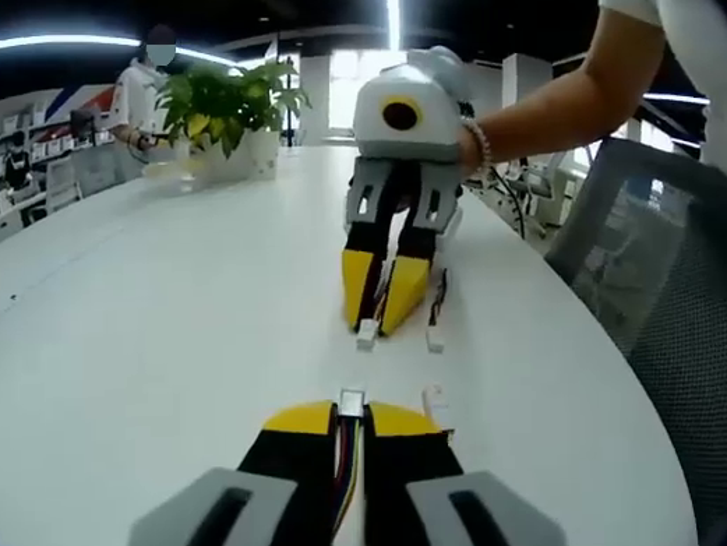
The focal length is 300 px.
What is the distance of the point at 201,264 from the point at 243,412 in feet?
0.587

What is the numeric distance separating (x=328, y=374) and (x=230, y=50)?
672.8cm

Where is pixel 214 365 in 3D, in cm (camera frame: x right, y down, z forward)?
(-8.3, 5.2, 14.4)

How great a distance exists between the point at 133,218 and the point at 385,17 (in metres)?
5.209

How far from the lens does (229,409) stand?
0.392 ft

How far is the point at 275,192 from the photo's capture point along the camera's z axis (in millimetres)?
527

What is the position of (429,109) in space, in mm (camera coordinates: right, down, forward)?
(40, -99, 157)

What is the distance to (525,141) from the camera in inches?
9.72

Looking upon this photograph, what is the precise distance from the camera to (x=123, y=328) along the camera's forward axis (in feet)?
0.514

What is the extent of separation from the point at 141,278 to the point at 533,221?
358.3cm

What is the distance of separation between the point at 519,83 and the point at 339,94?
10.690 ft

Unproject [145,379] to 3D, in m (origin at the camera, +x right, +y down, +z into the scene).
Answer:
(-0.121, 0.061, 0.124)

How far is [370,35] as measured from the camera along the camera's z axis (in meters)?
4.183

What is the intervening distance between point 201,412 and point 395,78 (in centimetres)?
21.4

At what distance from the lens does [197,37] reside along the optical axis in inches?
132.47

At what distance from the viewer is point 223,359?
149 mm

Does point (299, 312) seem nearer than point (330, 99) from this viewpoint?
Yes

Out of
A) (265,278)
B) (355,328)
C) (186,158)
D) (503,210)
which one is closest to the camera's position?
(355,328)

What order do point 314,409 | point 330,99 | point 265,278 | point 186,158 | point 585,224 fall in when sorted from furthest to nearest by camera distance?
1. point 330,99
2. point 186,158
3. point 585,224
4. point 265,278
5. point 314,409

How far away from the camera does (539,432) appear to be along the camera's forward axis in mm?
109

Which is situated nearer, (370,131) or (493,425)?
(493,425)

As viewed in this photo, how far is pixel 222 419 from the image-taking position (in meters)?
0.114

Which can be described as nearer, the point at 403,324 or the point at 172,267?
the point at 403,324
